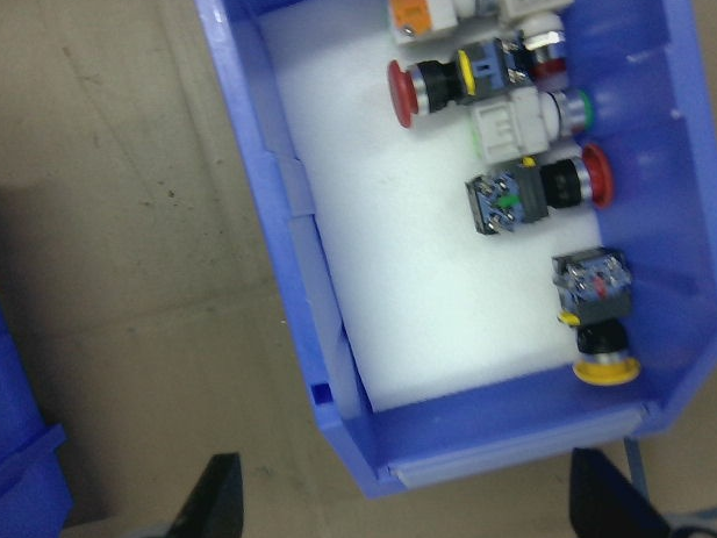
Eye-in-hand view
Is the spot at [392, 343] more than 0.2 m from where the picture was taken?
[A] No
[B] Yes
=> B
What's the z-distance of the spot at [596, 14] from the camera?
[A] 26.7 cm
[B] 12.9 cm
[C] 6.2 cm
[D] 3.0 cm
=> A
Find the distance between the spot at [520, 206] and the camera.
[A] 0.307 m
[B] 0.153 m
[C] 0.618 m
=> A
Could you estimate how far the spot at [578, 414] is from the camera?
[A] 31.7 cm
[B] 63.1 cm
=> A
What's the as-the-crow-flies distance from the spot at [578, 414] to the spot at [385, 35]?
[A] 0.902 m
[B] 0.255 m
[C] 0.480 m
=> B
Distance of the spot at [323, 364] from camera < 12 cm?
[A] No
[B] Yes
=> A
